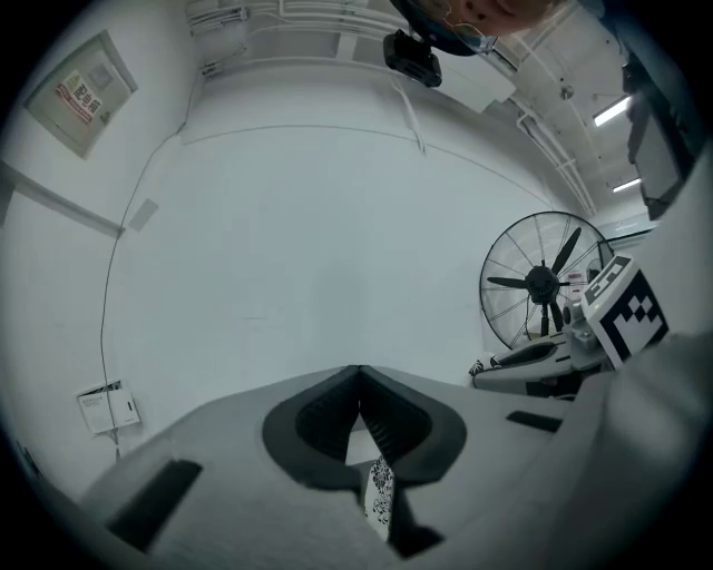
Input: whats closer to the camera pixel (325, 271) or pixel (426, 196)
Output: pixel (325, 271)
Input: camera distance: pixel (359, 353) less than pixel (401, 236)?
Output: yes
Input: Say which is more distant from the camera: pixel (457, 205) or pixel (431, 350).
Output: pixel (457, 205)
Input: Looking at this photo, what's the depth of pixel (457, 156)?
Output: about 113.3 cm
Input: How much is the distance from pixel (431, 350) to pixel (401, 236)?
Output: about 65.0 cm
Input: distance from pixel (457, 156) to pixel (426, 196)?
Output: about 71.8 cm
